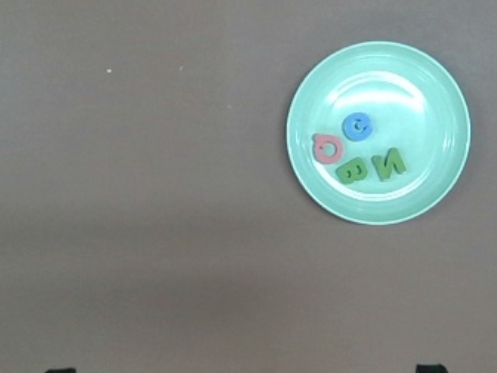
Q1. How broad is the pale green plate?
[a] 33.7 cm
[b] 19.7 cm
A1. [b]

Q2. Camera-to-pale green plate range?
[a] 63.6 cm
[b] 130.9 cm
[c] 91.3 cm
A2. [a]

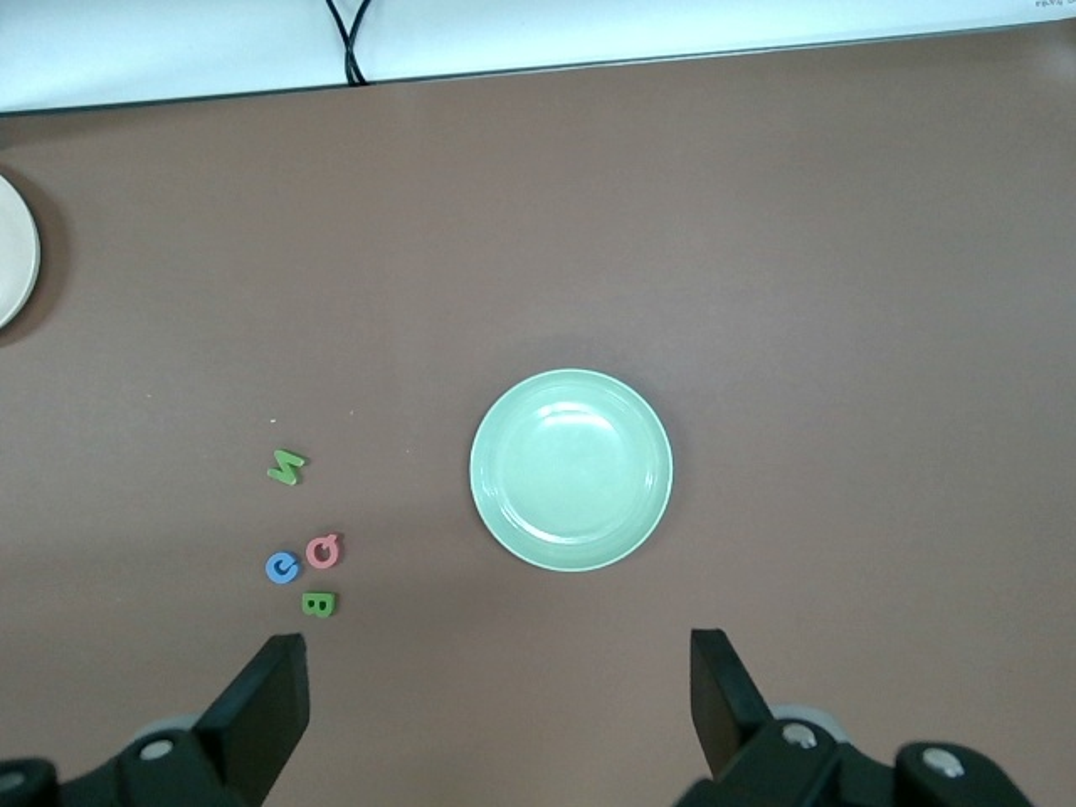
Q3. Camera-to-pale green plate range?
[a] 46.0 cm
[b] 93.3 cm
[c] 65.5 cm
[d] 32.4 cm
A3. [c]

